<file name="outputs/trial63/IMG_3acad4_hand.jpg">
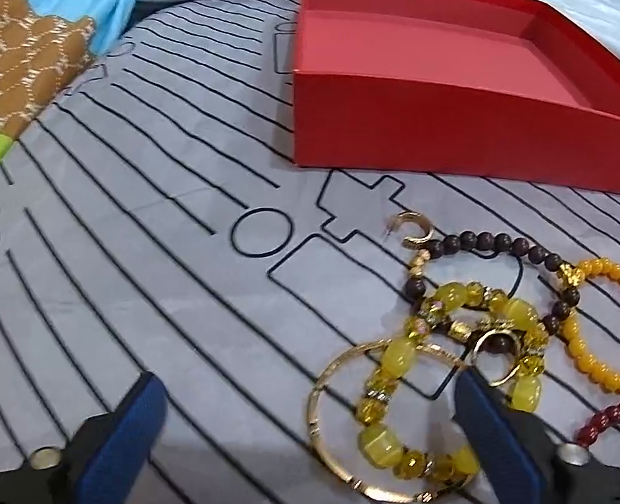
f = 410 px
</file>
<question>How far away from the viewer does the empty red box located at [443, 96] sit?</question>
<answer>Roughly 15.0 centimeters from the viewpoint.</answer>
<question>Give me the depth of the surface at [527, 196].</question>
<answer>Roughly 17.9 centimeters.</answer>
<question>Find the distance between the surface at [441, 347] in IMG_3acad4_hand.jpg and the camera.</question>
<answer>Depth: 13.3 centimeters.</answer>
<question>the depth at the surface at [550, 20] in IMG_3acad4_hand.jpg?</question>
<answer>Maybe 29.3 centimeters.</answer>
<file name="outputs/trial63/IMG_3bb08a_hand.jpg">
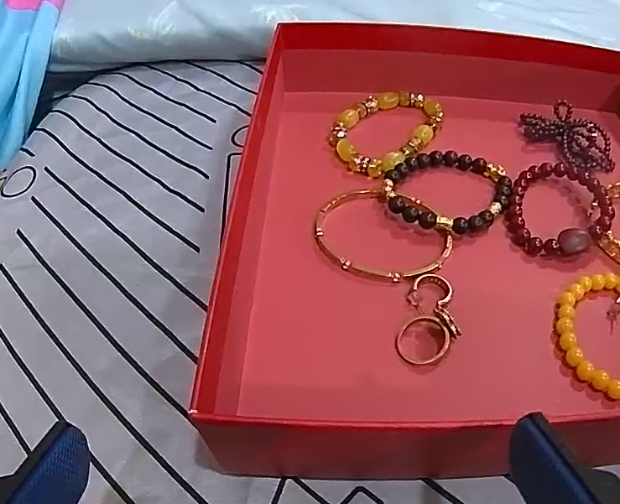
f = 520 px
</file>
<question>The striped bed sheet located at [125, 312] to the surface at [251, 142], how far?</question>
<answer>Around 8.8 centimeters, point to point.</answer>
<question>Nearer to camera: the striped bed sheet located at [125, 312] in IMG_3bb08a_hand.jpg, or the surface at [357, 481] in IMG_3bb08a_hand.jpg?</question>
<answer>It's the surface at [357, 481] in IMG_3bb08a_hand.jpg.</answer>
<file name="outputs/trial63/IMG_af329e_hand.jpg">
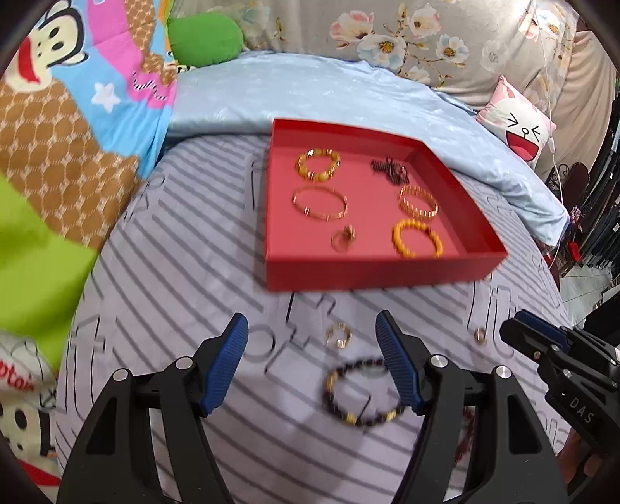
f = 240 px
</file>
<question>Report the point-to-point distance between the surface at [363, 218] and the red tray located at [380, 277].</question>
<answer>The distance is about 9.5 centimeters.</answer>
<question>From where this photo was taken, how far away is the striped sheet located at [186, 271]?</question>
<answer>I'd say 18.3 centimeters.</answer>
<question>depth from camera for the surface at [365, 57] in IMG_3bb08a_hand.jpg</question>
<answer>Close to 29.3 centimeters.</answer>
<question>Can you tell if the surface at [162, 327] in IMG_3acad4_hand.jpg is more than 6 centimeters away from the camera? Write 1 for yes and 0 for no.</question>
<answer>1</answer>
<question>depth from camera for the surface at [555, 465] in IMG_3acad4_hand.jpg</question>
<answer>It's roughly 6.3 centimeters from the lens.</answer>
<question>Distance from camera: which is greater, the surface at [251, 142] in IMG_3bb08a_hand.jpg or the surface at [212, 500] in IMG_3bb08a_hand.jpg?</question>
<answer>The surface at [251, 142] in IMG_3bb08a_hand.jpg lies farther out.</answer>
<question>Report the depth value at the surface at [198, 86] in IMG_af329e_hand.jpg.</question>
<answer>Looks like 40.1 centimeters.</answer>
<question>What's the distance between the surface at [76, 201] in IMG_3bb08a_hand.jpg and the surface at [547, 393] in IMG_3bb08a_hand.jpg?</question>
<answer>Around 24.1 centimeters, point to point.</answer>
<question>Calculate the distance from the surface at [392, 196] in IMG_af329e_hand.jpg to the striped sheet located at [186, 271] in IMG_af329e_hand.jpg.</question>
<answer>Best guess: 25.4 centimeters.</answer>
